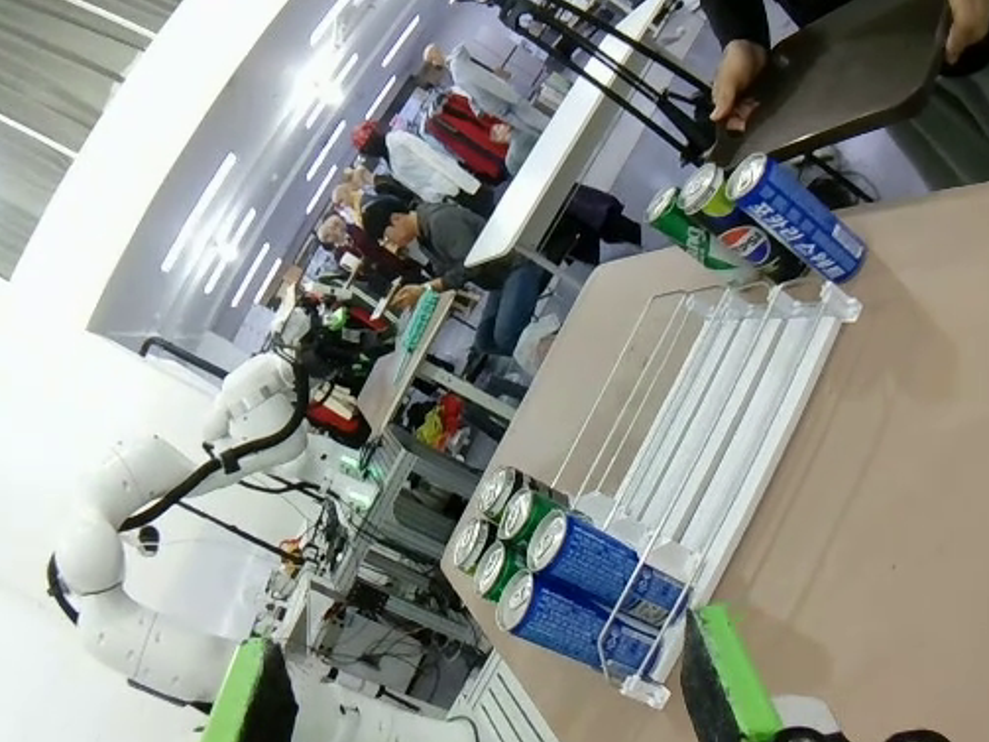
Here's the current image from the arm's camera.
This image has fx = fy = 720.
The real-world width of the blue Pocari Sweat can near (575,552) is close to 5.0 cm.
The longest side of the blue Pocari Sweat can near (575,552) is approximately 13.3 cm.
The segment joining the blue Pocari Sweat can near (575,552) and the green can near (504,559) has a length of 9.5 cm.
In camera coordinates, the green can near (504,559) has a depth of 60.6 cm.
